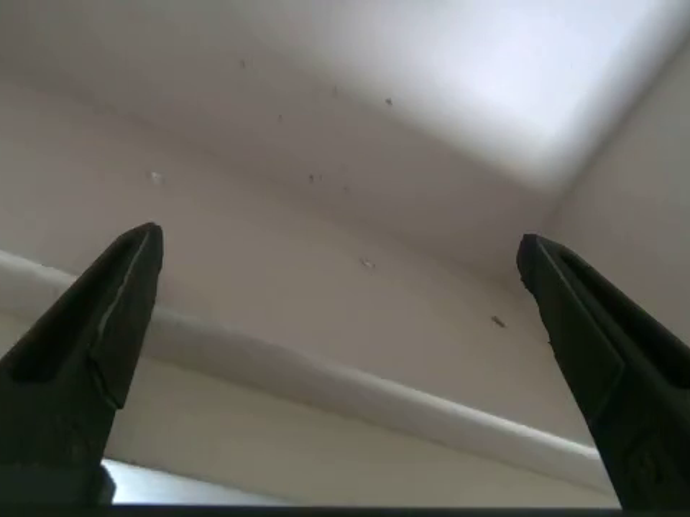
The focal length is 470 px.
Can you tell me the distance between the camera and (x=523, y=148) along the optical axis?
26.0cm

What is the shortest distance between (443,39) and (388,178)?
73 mm

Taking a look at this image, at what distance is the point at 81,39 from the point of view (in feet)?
0.655

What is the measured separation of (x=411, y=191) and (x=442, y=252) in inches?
1.64

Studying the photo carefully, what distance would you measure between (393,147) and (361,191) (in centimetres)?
2.9

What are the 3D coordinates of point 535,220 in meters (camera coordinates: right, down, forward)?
(0.108, -0.022, 0.275)

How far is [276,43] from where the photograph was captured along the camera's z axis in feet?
0.704

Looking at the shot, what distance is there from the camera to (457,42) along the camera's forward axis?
0.227 meters

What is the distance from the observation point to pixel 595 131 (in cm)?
25.4

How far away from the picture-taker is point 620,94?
0.811 ft

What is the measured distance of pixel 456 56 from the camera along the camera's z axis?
231 millimetres

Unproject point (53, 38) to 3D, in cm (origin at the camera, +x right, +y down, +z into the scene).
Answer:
(-12.9, -9.8, 19.7)

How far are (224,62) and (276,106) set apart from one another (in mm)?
31

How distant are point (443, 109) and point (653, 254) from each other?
0.379 feet

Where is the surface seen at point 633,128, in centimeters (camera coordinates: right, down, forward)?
(14.3, -6.5, 24.3)

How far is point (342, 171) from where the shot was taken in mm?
251

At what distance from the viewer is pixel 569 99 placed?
0.814 feet
